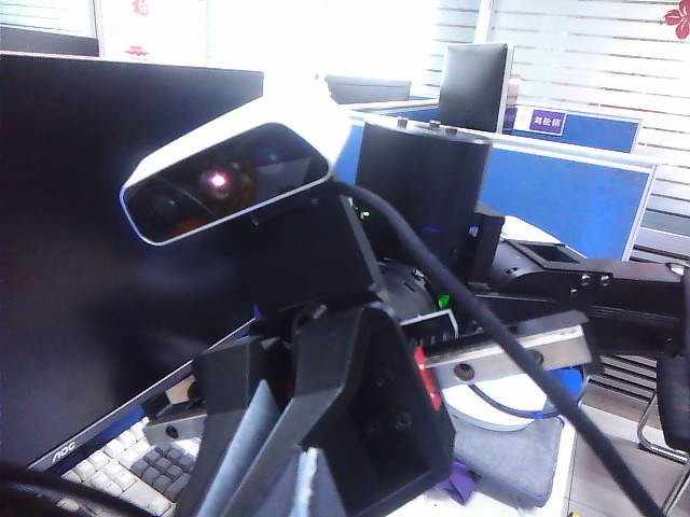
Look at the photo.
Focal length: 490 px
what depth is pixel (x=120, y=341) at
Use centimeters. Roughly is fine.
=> 50cm
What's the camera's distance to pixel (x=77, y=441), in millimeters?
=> 486mm
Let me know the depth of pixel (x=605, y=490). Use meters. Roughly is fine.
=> 1.64m
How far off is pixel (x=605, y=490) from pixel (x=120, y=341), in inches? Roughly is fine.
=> 68in
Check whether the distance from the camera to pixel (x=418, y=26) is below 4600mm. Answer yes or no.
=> yes
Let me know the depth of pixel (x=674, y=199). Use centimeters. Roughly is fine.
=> 196cm
